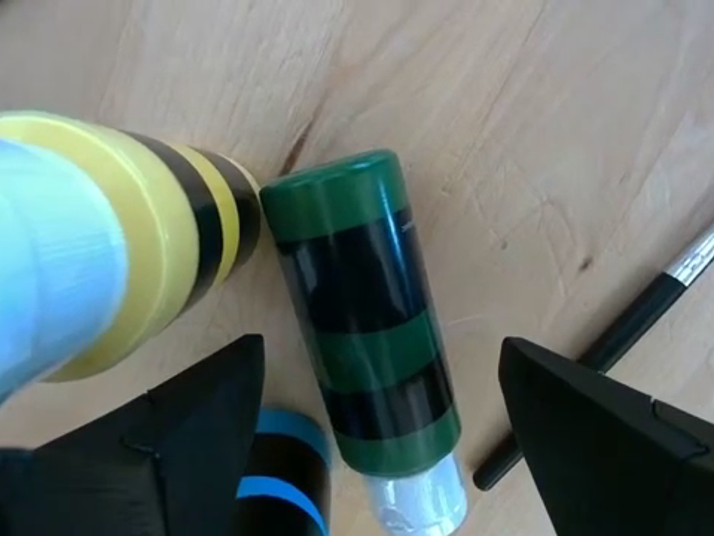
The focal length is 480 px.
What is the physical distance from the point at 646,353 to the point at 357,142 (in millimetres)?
106

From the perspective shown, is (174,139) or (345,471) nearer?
(174,139)

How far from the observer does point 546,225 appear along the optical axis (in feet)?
0.445

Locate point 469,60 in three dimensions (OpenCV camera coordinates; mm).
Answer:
(28, -53, 124)

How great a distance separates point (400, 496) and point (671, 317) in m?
0.095

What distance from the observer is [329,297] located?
0.107 meters

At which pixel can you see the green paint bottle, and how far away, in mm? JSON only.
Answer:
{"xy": [366, 322], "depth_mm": 108}

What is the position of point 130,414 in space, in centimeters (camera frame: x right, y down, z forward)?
(-3.2, 2.1, 6.6)

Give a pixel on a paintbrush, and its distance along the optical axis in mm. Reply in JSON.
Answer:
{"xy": [689, 268], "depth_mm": 137}

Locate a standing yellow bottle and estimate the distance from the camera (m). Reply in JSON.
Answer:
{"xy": [118, 261], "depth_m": 0.055}

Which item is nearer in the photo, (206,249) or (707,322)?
(206,249)

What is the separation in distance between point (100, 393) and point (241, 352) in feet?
0.246

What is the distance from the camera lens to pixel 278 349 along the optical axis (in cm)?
14.0

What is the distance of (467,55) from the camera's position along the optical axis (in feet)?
0.406

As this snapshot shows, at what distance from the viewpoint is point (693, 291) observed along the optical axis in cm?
14.3

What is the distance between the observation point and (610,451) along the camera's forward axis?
71mm

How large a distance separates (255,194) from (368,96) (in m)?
0.039

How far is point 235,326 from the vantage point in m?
0.137

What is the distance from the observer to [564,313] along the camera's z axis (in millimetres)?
142

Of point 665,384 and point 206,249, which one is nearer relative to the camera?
point 206,249

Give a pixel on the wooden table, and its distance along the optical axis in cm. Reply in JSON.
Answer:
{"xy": [555, 134], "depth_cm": 13.0}
